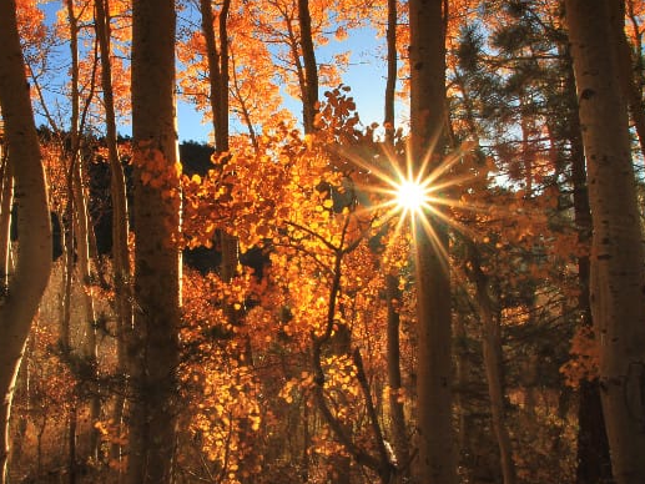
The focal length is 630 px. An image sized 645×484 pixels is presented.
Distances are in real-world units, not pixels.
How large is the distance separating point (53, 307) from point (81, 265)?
1725cm

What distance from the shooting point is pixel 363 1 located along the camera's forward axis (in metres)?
11.6

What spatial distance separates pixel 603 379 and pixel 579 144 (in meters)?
4.90

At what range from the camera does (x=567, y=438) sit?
11953 millimetres

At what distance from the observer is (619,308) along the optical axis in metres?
4.37

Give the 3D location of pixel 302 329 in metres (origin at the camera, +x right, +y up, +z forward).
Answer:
(-0.22, -0.90, 6.41)

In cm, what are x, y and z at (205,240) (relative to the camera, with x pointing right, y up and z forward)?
(-88, 1, 463)

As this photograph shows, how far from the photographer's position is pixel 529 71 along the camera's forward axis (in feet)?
28.5

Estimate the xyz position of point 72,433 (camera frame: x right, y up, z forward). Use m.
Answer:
(-4.50, -3.45, 10.89)

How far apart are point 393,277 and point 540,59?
141 inches

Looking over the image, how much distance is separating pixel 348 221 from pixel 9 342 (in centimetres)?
314

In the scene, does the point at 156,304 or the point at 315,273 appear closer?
the point at 156,304

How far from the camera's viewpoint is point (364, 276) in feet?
21.2

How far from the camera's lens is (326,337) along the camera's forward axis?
4.70 m

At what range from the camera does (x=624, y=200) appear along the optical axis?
4.46 m

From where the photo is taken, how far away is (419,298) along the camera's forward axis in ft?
15.2

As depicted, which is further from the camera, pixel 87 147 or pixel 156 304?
pixel 87 147

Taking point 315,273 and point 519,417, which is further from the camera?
point 519,417

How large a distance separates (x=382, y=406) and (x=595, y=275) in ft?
36.0

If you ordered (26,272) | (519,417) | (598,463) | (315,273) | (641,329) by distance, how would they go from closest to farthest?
(641,329)
(26,272)
(315,273)
(598,463)
(519,417)

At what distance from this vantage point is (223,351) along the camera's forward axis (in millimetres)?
6072

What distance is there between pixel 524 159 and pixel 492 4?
2130mm

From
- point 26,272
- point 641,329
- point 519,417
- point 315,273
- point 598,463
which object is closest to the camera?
point 641,329
